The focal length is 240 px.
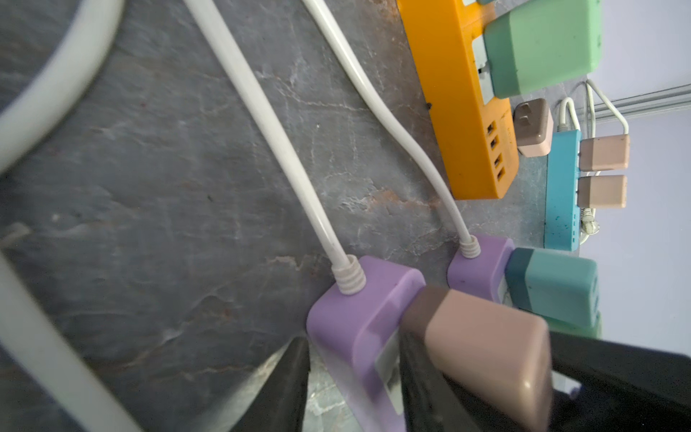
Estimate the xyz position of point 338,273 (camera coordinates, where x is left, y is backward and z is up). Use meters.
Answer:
(0.005, -0.105, -0.024)

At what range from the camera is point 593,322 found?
0.498ft

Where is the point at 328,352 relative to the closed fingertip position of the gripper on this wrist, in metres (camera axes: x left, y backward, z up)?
(0.007, -0.004, -0.002)

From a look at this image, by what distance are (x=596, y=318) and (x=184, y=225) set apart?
0.823ft

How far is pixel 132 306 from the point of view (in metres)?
0.072

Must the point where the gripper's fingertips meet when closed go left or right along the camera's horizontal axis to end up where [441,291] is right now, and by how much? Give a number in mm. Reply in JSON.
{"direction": "right", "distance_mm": 40}

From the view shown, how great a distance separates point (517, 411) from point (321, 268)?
0.081 meters

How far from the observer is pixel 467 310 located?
91 mm

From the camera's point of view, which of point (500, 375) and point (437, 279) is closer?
point (500, 375)

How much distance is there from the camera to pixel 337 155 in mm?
116

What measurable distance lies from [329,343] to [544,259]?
158 mm

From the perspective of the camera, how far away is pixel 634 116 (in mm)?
607

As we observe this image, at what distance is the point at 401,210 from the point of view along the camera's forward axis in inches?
5.82

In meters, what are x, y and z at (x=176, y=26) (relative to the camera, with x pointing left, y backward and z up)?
(0.054, -0.076, 0.054)

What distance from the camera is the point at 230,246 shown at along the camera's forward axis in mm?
88

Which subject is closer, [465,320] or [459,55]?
[465,320]

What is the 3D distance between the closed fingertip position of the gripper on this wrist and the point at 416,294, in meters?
0.037

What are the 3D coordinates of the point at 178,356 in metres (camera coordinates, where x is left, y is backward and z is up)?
(0.056, -0.080, -0.044)

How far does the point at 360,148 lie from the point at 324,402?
0.118 metres

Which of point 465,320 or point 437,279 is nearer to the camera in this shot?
point 465,320

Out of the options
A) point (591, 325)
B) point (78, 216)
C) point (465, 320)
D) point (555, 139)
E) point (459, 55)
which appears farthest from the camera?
point (555, 139)

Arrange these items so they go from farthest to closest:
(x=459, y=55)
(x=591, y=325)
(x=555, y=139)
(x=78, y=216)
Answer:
(x=555, y=139) → (x=591, y=325) → (x=459, y=55) → (x=78, y=216)

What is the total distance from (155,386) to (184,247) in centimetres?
4.1

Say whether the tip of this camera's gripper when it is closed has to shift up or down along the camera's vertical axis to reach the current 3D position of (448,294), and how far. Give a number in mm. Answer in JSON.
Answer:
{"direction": "up", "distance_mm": 19}

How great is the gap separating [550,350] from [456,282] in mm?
94

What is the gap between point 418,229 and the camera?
0.159 meters

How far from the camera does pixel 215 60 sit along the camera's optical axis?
0.083 m
